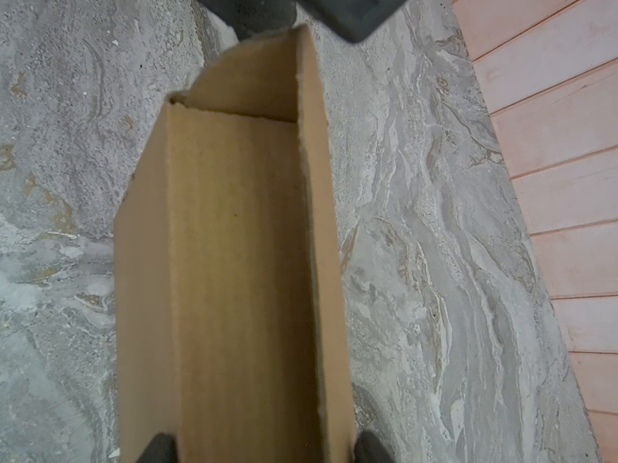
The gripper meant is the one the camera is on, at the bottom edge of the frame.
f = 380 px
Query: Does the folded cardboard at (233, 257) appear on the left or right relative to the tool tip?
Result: Left
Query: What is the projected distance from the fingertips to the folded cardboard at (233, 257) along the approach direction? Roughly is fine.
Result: 3 cm
